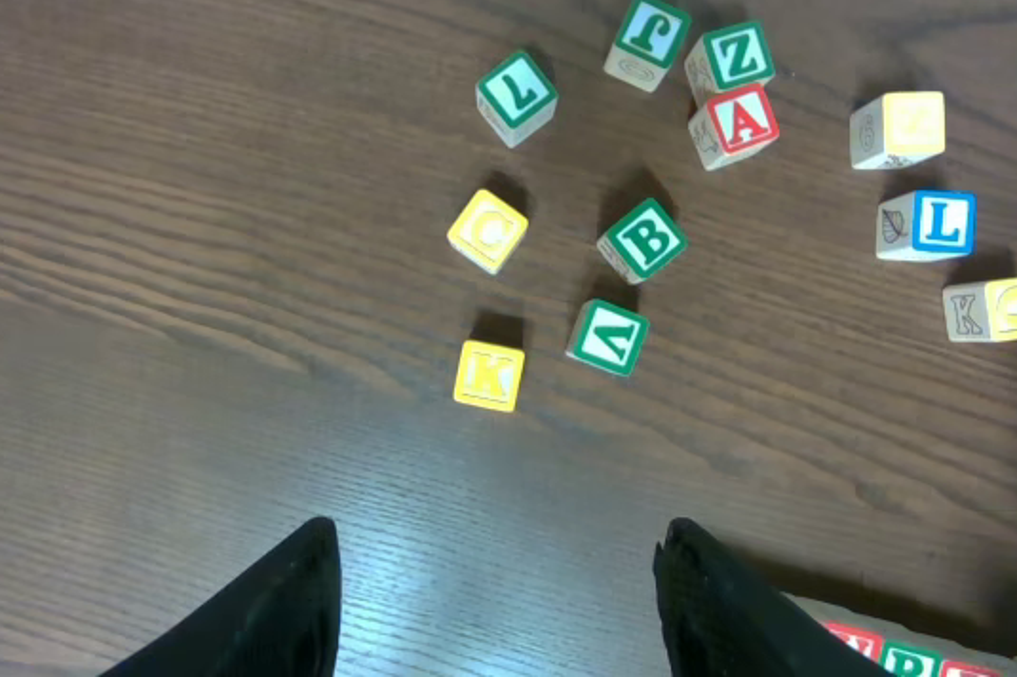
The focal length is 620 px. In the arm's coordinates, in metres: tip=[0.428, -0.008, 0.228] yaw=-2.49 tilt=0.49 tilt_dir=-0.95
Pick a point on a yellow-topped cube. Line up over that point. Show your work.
Yellow-topped cube: at (493, 364)
Going straight down, the gripper lands at: (483, 413)
Error right in the picture ≈ 0.004 m
Error up in the picture ≈ 0.027 m
Picture right, in the arm's axes = (cos(yaw), sin(yaw)) = (cos(-2.49), sin(-2.49)) = (-0.795, -0.606)
Picture up, in the arm's axes = (-sin(yaw), cos(yaw)) = (0.606, -0.795)
Move = error right * picture right + error up * picture up = 0.004 * (-0.795, -0.606) + 0.027 * (0.606, -0.795) = (0.013, -0.024) m
Goal = tip + move = (0.428, -0.008) + (0.013, -0.024) = (0.441, -0.032) m
Length of the move = sqrt(0.013^2 + (-0.024)^2) = 0.027 m
Lined up already (within 0.02 m)? 0.027 >= 0.02, so no
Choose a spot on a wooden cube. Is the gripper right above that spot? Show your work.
Wooden cube: at (645, 50)
Going straight down, the gripper lands at: (483, 413)
Error right in the picture ≈ 0.076 m
Error up in the picture ≈ 0.181 m
Picture right, in the arm's axes = (cos(yaw), sin(yaw)) = (cos(-2.49), sin(-2.49)) = (-0.795, -0.606)
Picture up, in the arm's axes = (-sin(yaw), cos(yaw)) = (0.606, -0.795)
Move = error right * picture right + error up * picture up = 0.076 * (-0.795, -0.606) + 0.181 * (0.606, -0.795) = (0.049, -0.190) m
Goal = tip + move = (0.428, -0.008) + (0.049, -0.190) = (0.477, -0.198) m
Length of the move = sqrt(0.049^2 + (-0.190)^2) = 0.196 m
Lined up (within 0.02 m)? 0.196 >= 0.02, so no
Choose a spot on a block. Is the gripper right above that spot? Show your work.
Block: at (898, 126)
Going straight down, the gripper lands at: (483, 413)
Error right in the picture ≈ 0.201 m
Error up in the picture ≈ 0.146 m
Picture right, in the arm's axes = (cos(yaw), sin(yaw)) = (cos(-2.49), sin(-2.49)) = (-0.795, -0.606)
Picture up, in the arm's axes = (-sin(yaw), cos(yaw)) = (0.606, -0.795)
Move = error right * picture right + error up * picture up = 0.201 * (-0.795, -0.606) + 0.146 * (0.606, -0.795) = (-0.071, -0.238) m
Goal = tip + move = (0.428, -0.008) + (-0.071, -0.238) = (0.357, -0.246) m
Length of the move = sqrt((-0.071)^2 + (-0.238)^2) = 0.248 m
Lined up (within 0.02 m)? 0.248 >= 0.02, so no
